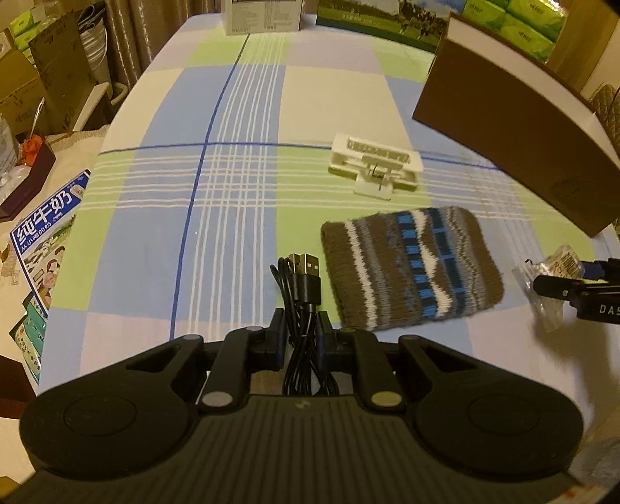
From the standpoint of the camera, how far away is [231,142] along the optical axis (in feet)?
0.871

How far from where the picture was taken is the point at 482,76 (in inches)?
8.67

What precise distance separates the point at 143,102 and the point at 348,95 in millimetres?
258

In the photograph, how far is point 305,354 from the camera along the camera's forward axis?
5.34 inches

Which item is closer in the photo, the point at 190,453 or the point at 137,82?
the point at 190,453

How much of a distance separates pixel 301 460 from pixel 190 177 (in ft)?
0.807

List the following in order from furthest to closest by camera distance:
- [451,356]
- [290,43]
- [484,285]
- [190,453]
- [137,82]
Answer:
[290,43] > [137,82] > [484,285] > [451,356] > [190,453]

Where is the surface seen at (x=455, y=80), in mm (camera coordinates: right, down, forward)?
(166, -180, 243)

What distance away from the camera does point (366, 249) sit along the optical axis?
0.657 feet

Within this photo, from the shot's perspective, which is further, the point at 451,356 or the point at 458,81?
the point at 458,81

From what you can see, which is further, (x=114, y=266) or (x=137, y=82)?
(x=137, y=82)

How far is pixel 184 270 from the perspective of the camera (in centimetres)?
20.0

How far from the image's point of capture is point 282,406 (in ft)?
0.191

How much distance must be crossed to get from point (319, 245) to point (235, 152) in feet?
0.406

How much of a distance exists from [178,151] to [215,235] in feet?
0.355

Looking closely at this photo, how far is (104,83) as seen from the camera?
2.843ft

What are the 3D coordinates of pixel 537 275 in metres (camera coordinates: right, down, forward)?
(0.227, 0.027, 0.211)

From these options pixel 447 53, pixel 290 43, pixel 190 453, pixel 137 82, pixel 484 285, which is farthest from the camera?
pixel 290 43

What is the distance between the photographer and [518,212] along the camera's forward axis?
267 mm

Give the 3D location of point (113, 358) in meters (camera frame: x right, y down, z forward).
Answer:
(-0.132, 0.078, 0.160)

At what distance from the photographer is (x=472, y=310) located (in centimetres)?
18.7

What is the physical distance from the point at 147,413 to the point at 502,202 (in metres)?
0.355

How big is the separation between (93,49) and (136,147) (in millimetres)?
1150
